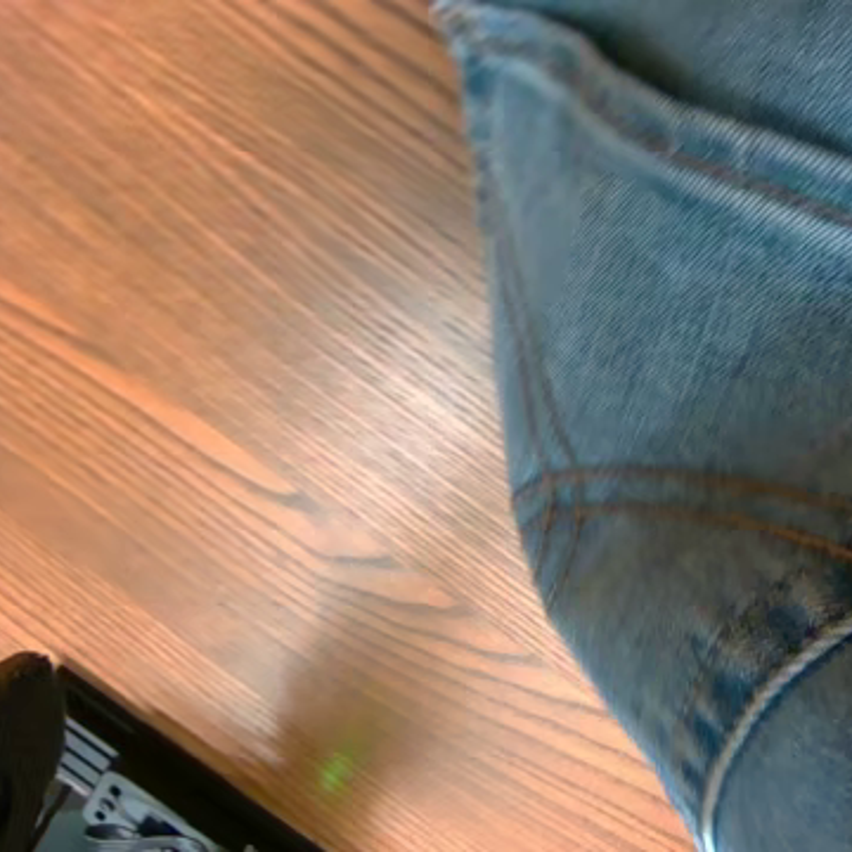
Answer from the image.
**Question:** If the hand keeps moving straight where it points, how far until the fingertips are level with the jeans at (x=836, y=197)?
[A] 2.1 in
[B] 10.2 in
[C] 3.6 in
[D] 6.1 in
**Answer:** [C] 3.6 in

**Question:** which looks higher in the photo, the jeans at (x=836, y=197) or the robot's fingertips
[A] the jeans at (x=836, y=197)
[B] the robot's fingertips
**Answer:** [A] the jeans at (x=836, y=197)

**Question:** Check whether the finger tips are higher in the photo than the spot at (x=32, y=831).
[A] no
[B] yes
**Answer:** [B] yes

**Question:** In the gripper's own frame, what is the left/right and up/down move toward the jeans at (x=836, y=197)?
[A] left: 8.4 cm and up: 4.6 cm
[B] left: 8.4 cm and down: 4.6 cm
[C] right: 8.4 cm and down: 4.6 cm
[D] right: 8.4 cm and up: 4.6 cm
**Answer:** [D] right: 8.4 cm and up: 4.6 cm

